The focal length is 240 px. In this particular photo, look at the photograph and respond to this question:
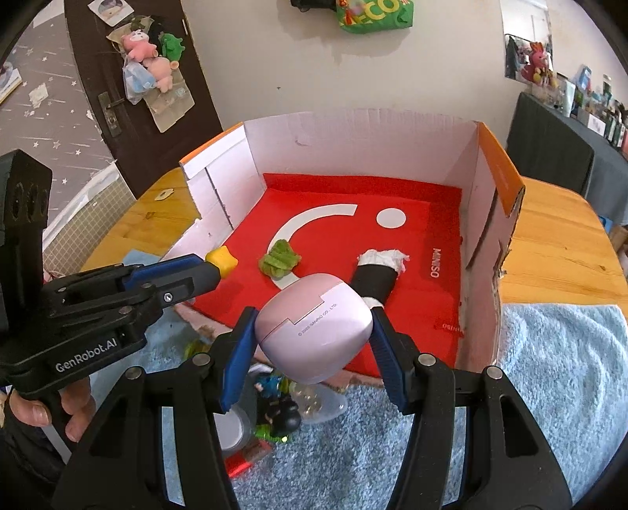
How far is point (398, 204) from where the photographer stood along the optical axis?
26.2 cm

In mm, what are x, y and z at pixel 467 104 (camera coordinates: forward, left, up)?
(846, -764, 718)

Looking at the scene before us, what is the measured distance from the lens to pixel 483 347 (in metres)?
0.107

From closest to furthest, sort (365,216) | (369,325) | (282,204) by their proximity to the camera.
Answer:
(369,325), (365,216), (282,204)

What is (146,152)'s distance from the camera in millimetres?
1018

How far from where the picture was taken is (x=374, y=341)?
0.101 m

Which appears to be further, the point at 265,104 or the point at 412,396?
the point at 265,104

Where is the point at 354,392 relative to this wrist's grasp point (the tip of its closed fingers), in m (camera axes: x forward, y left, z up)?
(0.015, -0.028, -0.060)

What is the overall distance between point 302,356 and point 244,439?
0.107m

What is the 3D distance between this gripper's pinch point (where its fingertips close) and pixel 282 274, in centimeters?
9.3

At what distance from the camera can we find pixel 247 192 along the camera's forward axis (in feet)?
1.016

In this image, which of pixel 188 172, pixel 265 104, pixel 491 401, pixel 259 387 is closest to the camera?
pixel 491 401

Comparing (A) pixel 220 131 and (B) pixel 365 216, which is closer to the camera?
(B) pixel 365 216

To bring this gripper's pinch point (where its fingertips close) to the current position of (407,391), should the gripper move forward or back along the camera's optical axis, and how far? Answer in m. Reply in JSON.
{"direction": "back", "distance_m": 0.064}

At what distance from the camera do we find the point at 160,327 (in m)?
0.209

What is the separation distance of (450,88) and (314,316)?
1277 millimetres

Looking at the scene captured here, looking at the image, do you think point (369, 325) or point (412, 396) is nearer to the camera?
point (412, 396)

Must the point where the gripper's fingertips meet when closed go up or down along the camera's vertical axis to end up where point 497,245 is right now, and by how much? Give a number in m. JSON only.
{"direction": "up", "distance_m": 0.040}

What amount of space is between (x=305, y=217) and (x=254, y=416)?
21.3 cm

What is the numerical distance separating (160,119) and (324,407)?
1492 mm

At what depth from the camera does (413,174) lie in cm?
23.8

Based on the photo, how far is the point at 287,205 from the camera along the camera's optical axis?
305 mm

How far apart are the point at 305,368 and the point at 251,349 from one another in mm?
26

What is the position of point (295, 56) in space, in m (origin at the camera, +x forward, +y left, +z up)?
(0.985, 0.087, 1.033)

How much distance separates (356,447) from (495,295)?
13.1 cm

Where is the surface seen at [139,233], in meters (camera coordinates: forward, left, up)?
(0.370, 0.324, 0.032)

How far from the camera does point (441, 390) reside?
0.058m
